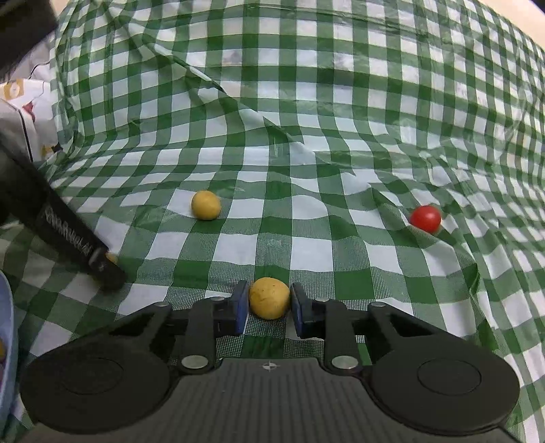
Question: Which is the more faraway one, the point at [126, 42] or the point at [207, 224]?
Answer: The point at [126, 42]

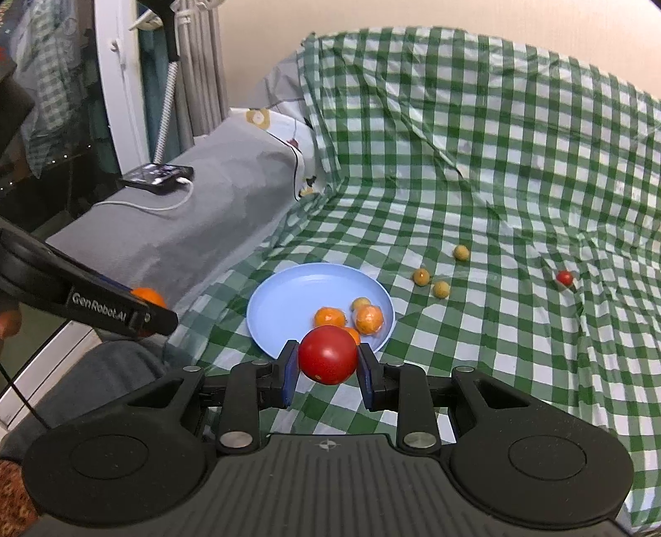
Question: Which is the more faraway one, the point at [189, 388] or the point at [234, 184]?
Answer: The point at [234, 184]

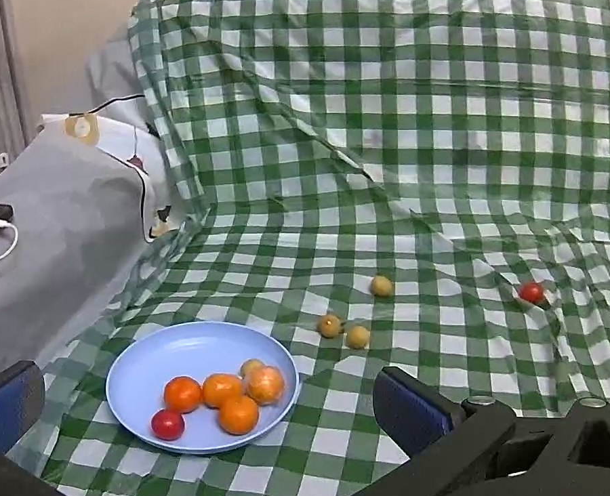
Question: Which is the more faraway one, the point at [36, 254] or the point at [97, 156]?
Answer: The point at [97, 156]

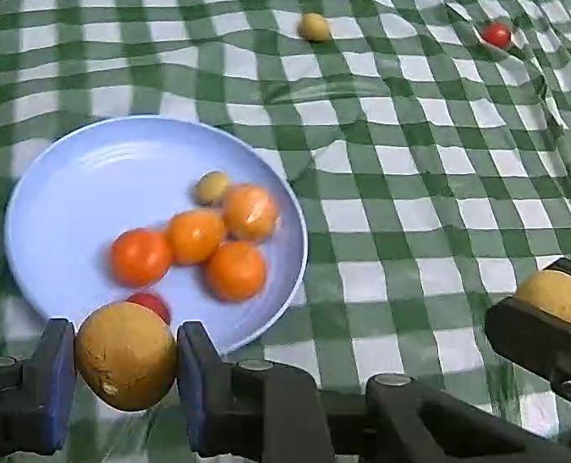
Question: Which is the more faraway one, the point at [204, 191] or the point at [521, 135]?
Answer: The point at [521, 135]

